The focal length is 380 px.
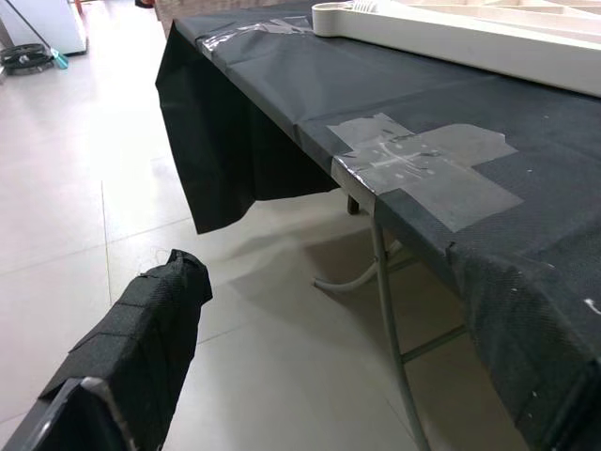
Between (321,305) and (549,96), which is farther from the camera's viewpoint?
(321,305)

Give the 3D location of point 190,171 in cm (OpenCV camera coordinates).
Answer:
(-28.8, -12.9, 93.0)

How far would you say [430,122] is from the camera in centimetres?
32.1

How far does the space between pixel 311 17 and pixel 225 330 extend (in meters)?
0.75

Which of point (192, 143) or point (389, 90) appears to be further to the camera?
point (192, 143)

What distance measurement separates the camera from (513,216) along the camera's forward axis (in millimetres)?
212

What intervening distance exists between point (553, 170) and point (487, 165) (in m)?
0.04

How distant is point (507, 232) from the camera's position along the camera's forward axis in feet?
0.66

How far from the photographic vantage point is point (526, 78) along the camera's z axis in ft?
1.25

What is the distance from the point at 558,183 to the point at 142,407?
10.04 inches

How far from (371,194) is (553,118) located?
0.18 m

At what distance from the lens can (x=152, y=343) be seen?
0.07 meters

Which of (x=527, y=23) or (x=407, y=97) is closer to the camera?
(x=407, y=97)

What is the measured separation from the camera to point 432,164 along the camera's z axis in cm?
26.5

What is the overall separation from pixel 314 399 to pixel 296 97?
0.69m

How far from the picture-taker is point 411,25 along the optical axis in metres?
0.46

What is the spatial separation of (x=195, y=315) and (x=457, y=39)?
43.8cm

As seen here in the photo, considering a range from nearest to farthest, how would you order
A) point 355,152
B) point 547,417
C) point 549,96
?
1. point 547,417
2. point 355,152
3. point 549,96

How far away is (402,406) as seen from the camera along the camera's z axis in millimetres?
826

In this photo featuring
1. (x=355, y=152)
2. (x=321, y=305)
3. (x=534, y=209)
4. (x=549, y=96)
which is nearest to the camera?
(x=534, y=209)

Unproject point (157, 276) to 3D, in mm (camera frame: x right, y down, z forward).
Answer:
(-35, 12, 88)

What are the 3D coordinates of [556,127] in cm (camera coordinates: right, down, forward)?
(19.3, -7.6, 29.9)

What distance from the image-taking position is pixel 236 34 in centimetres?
58.9
